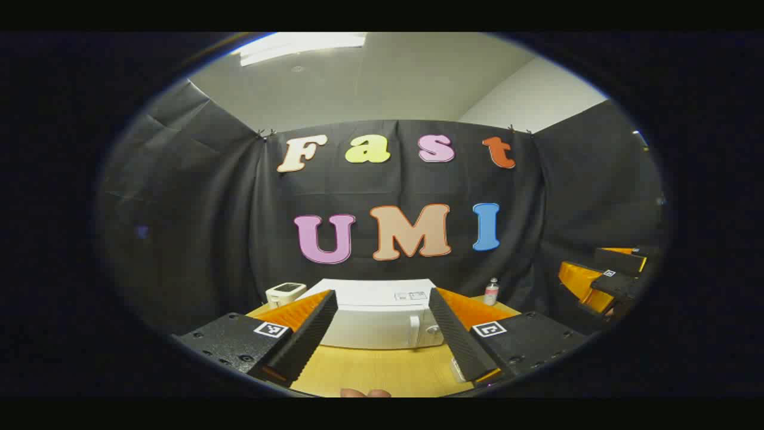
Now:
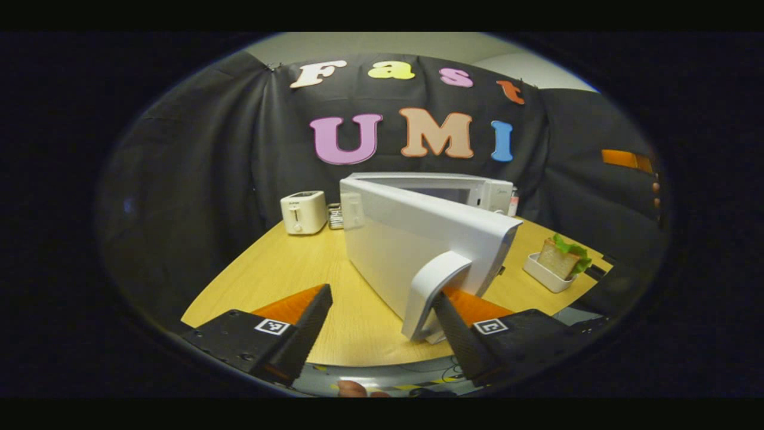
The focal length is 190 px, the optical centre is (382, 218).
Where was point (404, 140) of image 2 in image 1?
[376, 243]
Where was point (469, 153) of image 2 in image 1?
[446, 249]
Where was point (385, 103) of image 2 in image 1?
[360, 198]
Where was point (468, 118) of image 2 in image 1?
[445, 208]
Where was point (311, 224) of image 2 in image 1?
hidden
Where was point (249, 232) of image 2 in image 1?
[246, 305]
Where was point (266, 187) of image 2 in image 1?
[261, 276]
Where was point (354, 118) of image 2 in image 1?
[331, 219]
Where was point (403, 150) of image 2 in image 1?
[375, 255]
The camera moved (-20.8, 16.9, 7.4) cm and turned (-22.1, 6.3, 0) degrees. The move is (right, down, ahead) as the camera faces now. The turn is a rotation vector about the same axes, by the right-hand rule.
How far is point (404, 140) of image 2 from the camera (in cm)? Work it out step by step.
Same point in image 1: (376, 243)
Lens distortion: too large to triangulate
Depth by eye ≈ 73.8 cm
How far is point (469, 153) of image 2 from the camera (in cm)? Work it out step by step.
Same point in image 1: (446, 249)
Lens distortion: too large to triangulate
Depth by eye ≈ 77.5 cm
